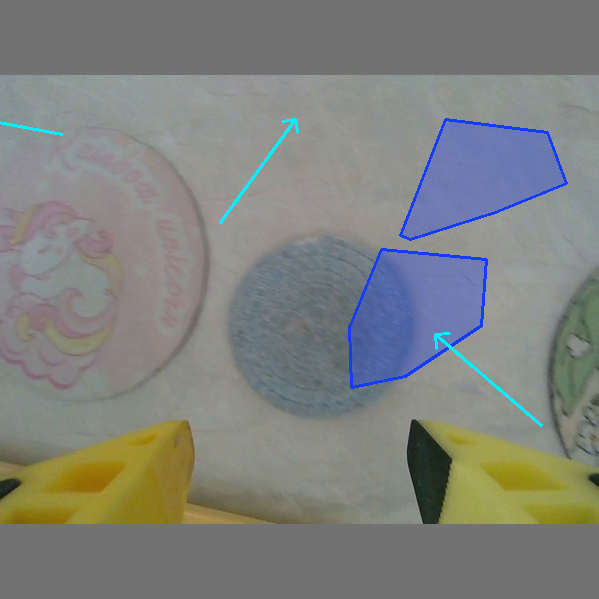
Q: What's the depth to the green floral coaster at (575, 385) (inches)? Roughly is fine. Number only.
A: 8
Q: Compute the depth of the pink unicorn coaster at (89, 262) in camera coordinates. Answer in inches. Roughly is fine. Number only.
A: 10
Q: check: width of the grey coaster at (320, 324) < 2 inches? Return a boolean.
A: false
